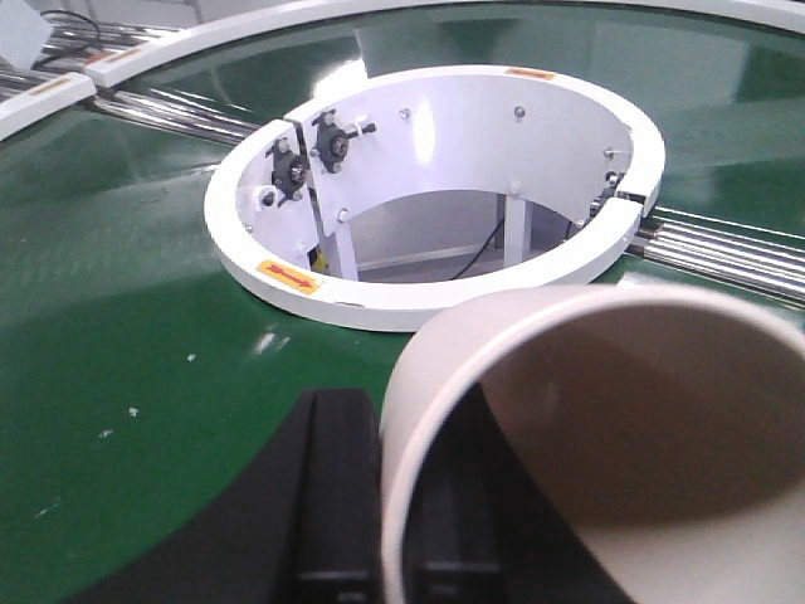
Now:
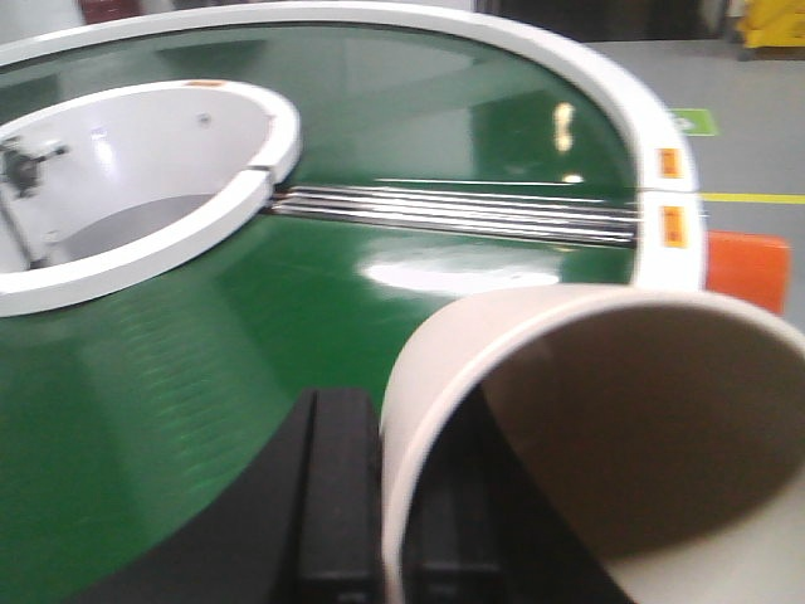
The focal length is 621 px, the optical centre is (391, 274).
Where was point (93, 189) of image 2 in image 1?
[387, 171]
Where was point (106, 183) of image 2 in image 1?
[400, 166]
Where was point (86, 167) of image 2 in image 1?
[385, 148]
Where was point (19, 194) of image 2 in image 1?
[324, 169]
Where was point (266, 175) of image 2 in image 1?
[640, 208]
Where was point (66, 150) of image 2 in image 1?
[371, 128]
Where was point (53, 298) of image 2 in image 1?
[410, 324]
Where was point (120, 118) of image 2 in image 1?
[430, 101]
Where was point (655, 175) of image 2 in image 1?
out of view
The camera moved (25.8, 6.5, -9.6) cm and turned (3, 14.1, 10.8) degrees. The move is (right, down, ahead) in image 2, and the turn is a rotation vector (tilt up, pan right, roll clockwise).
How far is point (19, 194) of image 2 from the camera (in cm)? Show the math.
Same point in image 1: (324, 169)
Lens distortion: small
With the camera's turn undone = (324, 169) rotated by (-3, -14.1, -10.8) degrees = (147, 227)
Parallax in x = 147 - 19 = 128 px
Pixels from centre = 147 - 391 = -244 px
Depth = (focal length * move right - pixels from centre * move ahead) / parallax = (621 * 25.8 - (-244) * (-9.6)) / 128 = (16021.8 - 2342.4) / 128 = 13679.4 / 128 = 106.9 cm
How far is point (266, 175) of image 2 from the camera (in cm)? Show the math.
Same point in image 1: (640, 208)
Lens distortion: small
With the camera's turn undone = (640, 208) rotated by (-3, -14.1, -10.8) degrees = (463, 215)
Parallax in x = 463 - 266 = 197 px
Pixels from centre = 463 - 391 = 72 px
Depth = (focal length * move right - pixels from centre * move ahead) / parallax = (621 * 25.8 - 72 * (-9.6)) / 197 = (16021.8 - (-691.2)) / 197 = 16713 / 197 = 84.8 cm
